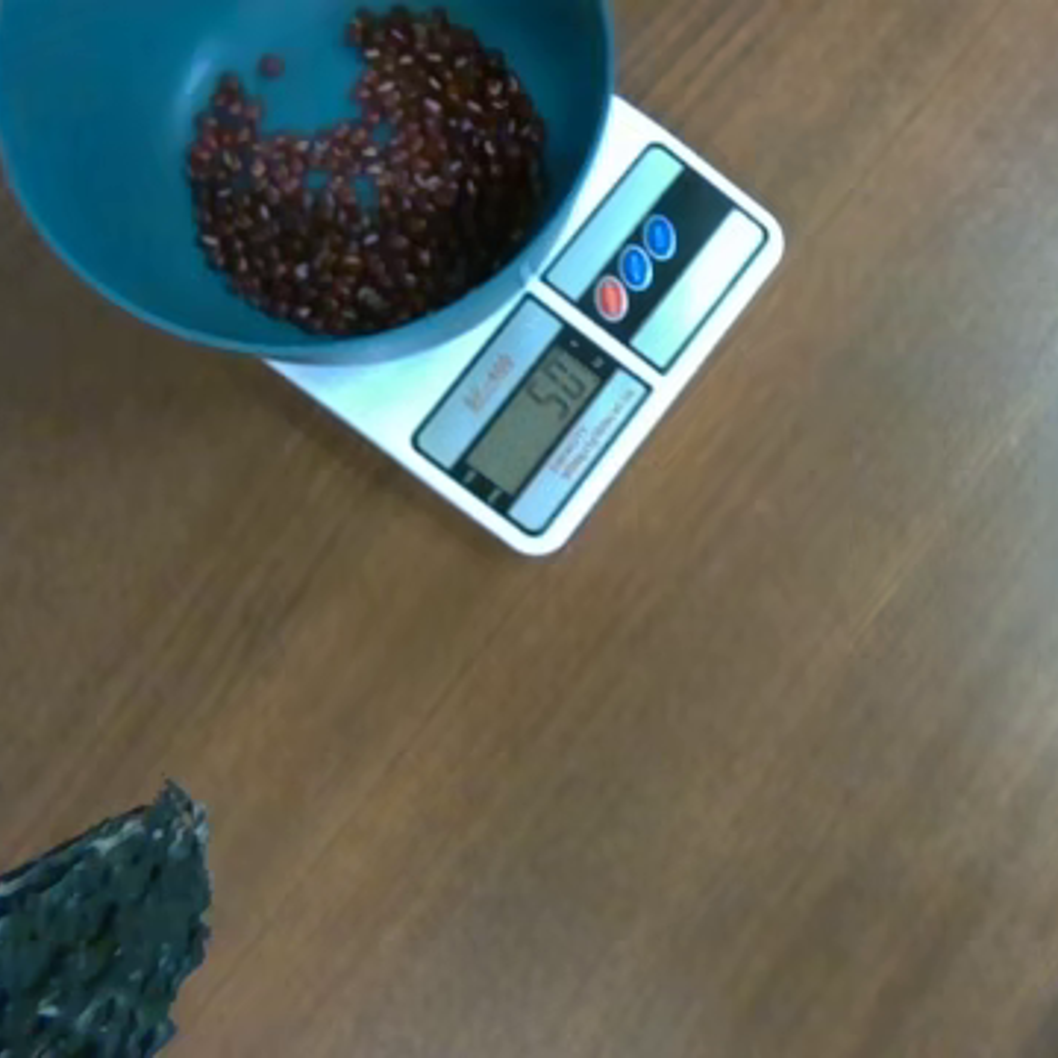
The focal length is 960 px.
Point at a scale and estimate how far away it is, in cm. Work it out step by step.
Pixel: (515, 415)
Edges: (409, 468), (667, 133)
Size in the image = √((667 - 409)² + (468 - 133)²) = 423 px
Real size ≈ 15.2 cm
Depth = focal length × real size / size in the image = 960 × 15.2 / 423 = 34.5 cm
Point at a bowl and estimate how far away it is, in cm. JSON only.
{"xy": [110, 69], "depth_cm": 28.9}
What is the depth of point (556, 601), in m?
0.339
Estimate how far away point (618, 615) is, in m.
0.339
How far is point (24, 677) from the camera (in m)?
0.326
